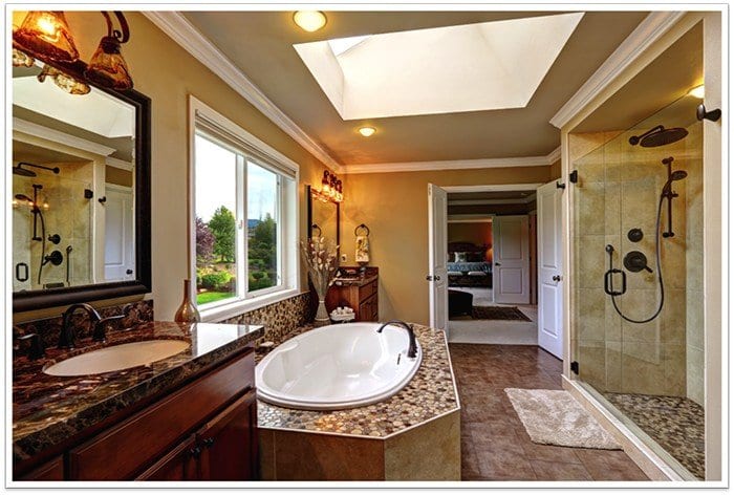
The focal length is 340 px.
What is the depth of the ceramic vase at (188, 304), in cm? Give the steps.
Opposite edges: (186, 278), (186, 323)
Real span ≈ 20.8 cm
Span in pixels = 323 − 278 = 45 px
Distance from the camera = focal length × real span / span in pixels = 340 × 20.8 / 45 = 157.2 cm
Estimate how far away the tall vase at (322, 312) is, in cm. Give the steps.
Opposite edges: (319, 298), (326, 325)
Real span ≈ 26.1 cm
Span in pixels = √((326 − 319)² + (325 − 298)²) = 28 px
Distance from the camera = focal length × real span / span in pixels = 340 × 26.1 / 28 = 316.9 cm
